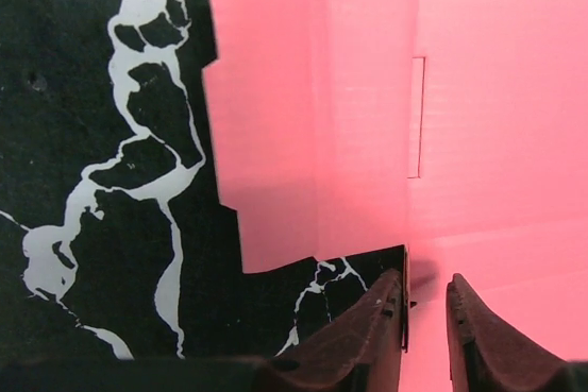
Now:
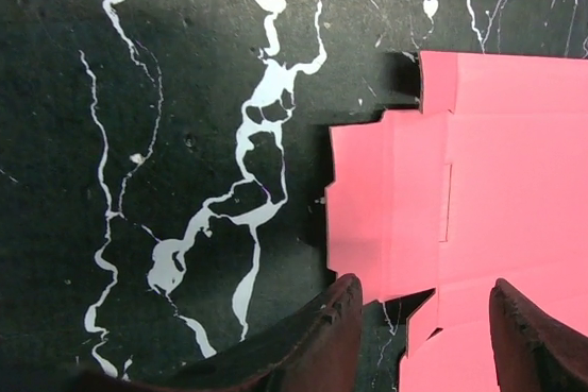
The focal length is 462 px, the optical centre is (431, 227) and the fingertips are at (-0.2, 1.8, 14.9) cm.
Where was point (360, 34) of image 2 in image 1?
out of view
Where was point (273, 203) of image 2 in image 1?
[186, 167]
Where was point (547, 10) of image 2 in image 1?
out of view
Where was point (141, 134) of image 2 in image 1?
out of view
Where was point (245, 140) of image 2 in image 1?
[124, 78]
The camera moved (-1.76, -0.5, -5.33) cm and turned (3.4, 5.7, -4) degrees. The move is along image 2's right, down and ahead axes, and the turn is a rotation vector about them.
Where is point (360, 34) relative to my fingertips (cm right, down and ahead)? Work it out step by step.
Same point in image 1: out of view, so can't triangulate
Depth by eye ~ 15.9 cm
Right of the camera = (x - centre x) * depth / focal length = (360 - 431) * 15.9 / 462 = -2.4 cm
Down from the camera = (y - centre y) * depth / focal length = (34 - 227) * 15.9 / 462 = -6.6 cm
From the fingertips = (right, down, depth) - fingertips = (-2.4, -6.6, 15.9) - (-0.2, 1.8, 14.9) = (-2.2, -8.4, 1.0) cm
Between the fingers? no
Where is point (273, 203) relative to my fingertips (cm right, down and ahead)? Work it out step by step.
Same point in image 1: (186, 167)
Lens distortion: small
Without the rotation = (186, 167) rotated by (-3.4, -5.7, 4) degrees = (130, 172)
Parallax in x = 130 - 273 = -143 px
Pixels from centre = 130 - 431 = -301 px
Depth = (focal length * move right - pixels from centre * move ahead) / parallax = (462 * (-1.76) - (-301) * (-5.33)) / (-143) = (-813.12 - 1604.33) / (-143) = -2417.45 / (-143) = 16.9 cm
Right of the camera = (x - centre x) * depth / focal length = (273 - 431) * 16.9 / 462 = -5.8 cm
Down from the camera = (y - centre y) * depth / focal length = (203 - 227) * 16.9 / 462 = -0.9 cm
From the fingertips = (right, down, depth) - fingertips = (-5.8, -0.9, 16.9) - (-0.2, 1.8, 14.9) = (-5.6, -2.7, 2.0) cm
Between the fingers? no
